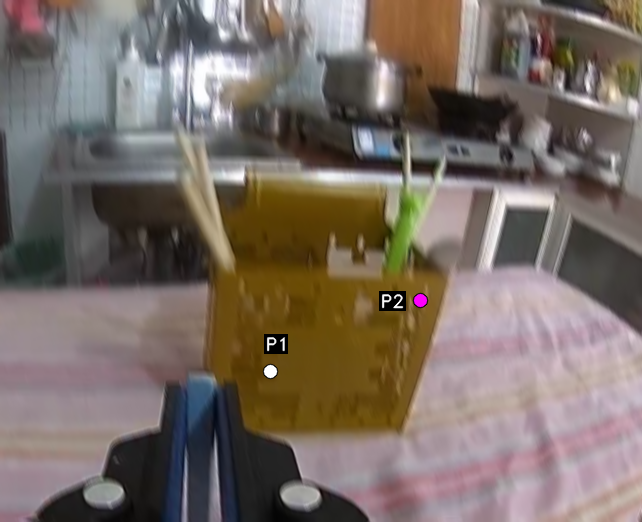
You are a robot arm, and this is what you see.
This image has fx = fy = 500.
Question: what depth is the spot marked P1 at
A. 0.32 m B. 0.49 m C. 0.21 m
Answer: A.

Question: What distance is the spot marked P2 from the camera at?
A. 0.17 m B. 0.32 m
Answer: B.

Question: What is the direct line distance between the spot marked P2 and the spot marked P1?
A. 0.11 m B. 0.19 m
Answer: A.

